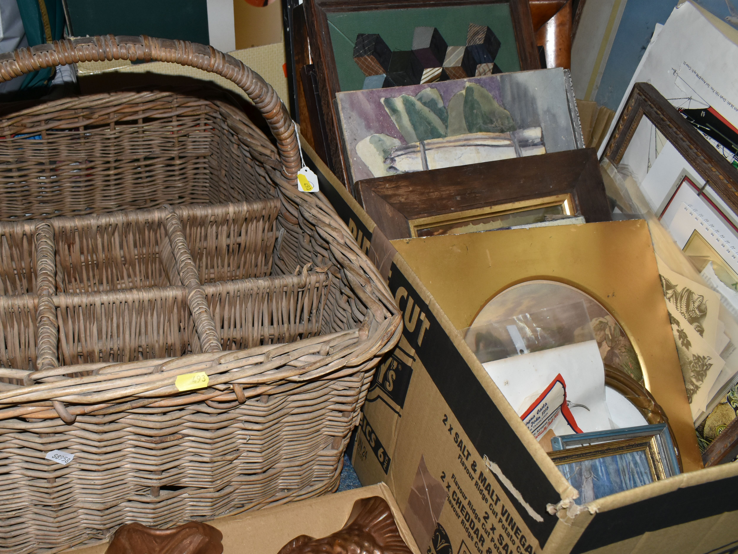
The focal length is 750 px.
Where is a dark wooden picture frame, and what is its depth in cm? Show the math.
Position in the image: (484, 191)
Edge pixels: (360, 203), (601, 178)
Apparent span = √((601 - 360)² + (203 - 178)²) = 242 px
Physical span ≈ 29.9 cm
Depth = focal length · physical span / apparent span = 750 · 29.9 / 242 = 92.7 cm
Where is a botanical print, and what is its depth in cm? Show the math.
Position in the image: (456, 121)
Edge pixels: (344, 136), (569, 109)
Apparent span = √((569 - 344)² + (136 - 109)²) = 227 px
Physical span ≈ 29.8 cm
Depth = focal length · physical span / apparent span = 750 · 29.8 / 227 = 98.5 cm
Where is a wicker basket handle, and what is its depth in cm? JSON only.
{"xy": [73, 56], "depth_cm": 75.9}
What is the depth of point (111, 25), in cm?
116.2
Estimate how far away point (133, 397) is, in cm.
69.0
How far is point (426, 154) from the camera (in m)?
0.963
